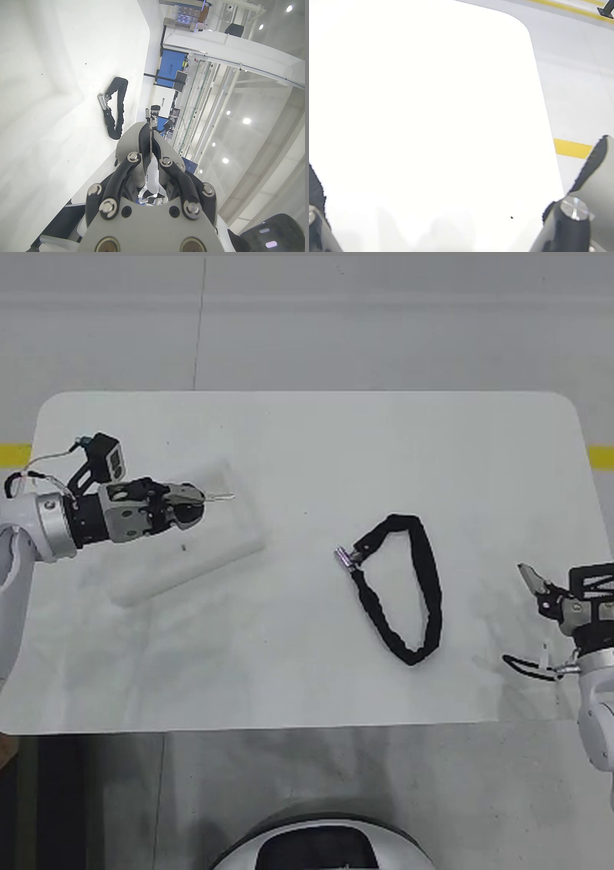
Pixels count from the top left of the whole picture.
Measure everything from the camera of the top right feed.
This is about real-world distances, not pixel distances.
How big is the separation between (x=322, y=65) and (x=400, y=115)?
4.36 inches

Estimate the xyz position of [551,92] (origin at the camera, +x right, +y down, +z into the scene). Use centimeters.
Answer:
(53.7, -19.7, 159.0)

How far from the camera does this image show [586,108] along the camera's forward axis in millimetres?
1576

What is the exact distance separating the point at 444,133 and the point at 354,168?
0.095m

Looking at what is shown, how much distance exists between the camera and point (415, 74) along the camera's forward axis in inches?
11.87

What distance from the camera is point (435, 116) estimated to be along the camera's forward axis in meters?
0.272

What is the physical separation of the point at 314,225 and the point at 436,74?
0.253 metres

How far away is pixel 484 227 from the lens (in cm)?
21.3

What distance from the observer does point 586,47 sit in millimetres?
2020

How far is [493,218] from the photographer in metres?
0.220

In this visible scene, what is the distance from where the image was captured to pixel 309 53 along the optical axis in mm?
280

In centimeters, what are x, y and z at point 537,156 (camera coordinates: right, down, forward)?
(8.0, 3.2, 27.3)

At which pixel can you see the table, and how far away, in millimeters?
(418,84), 293 millimeters

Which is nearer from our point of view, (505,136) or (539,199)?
(539,199)

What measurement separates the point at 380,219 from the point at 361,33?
0.789 ft

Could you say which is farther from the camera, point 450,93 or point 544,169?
point 450,93

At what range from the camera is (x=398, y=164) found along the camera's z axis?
0.745 ft

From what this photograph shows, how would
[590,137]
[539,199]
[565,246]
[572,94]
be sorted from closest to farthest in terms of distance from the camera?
[565,246]
[539,199]
[590,137]
[572,94]
